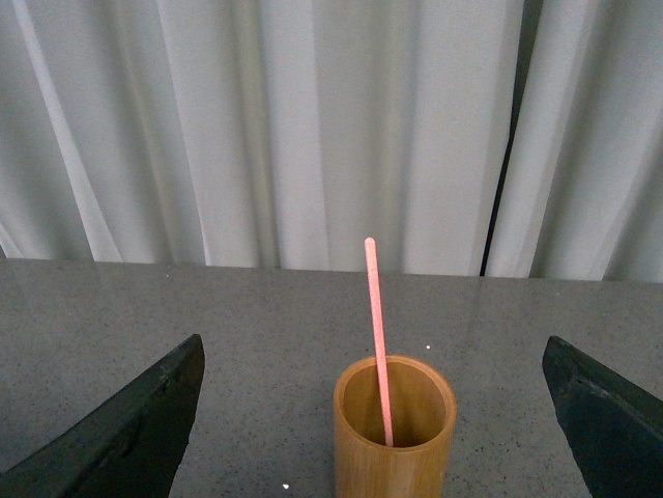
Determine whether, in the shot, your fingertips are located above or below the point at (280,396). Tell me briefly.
The fingertips appear above the point at (280,396) in the shot.
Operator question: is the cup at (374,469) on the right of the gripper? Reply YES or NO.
YES.
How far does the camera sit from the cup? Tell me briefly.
The depth is 25.5 cm.
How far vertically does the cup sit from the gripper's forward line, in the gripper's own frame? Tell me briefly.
Offset is 17.4 cm down.
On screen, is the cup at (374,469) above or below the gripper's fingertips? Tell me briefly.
The cup at (374,469) appears below the gripper's fingertips in the camera image.
